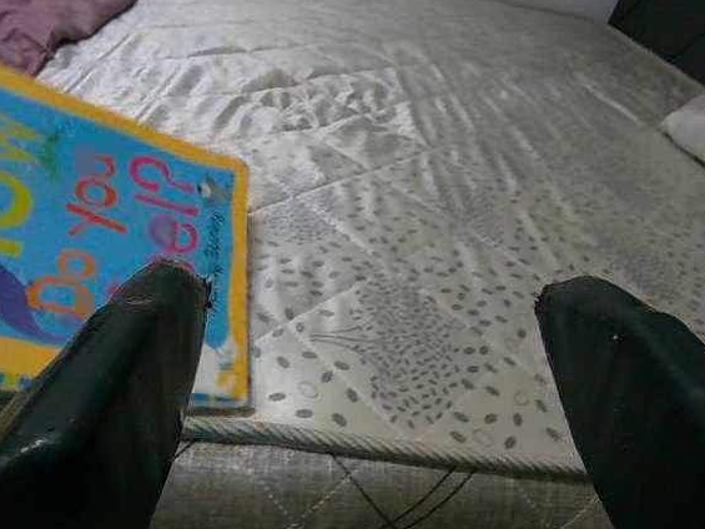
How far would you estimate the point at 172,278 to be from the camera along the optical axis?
3.47 inches

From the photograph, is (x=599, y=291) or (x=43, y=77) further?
(x=43, y=77)

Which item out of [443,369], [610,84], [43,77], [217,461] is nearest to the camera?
[217,461]

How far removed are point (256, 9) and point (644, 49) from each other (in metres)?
0.956

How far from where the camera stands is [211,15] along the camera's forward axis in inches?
28.15

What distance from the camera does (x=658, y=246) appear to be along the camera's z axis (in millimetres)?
493

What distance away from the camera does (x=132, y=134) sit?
0.311 metres

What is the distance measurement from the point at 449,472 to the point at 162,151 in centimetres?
25.4

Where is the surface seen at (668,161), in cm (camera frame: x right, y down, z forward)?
(42.4, -13.8, 70.0)

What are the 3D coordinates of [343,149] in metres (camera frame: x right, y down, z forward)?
(-0.009, -0.111, 0.492)

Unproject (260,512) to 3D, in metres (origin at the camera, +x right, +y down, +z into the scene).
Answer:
(-0.044, 0.118, 0.240)

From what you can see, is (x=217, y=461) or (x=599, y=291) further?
(x=217, y=461)

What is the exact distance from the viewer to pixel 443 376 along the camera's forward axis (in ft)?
0.980

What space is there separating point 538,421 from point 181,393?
0.830ft

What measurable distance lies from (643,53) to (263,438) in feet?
4.414

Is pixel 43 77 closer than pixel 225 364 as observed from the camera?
No

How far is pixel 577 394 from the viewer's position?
0.089 m

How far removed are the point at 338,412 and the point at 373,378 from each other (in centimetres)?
3.2

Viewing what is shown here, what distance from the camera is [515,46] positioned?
3.300 ft

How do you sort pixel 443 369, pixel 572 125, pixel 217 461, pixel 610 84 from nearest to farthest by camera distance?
pixel 217 461 < pixel 443 369 < pixel 572 125 < pixel 610 84

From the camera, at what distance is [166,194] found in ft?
1.011

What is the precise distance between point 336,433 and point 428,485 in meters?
0.053

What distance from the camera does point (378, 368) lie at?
0.291 meters
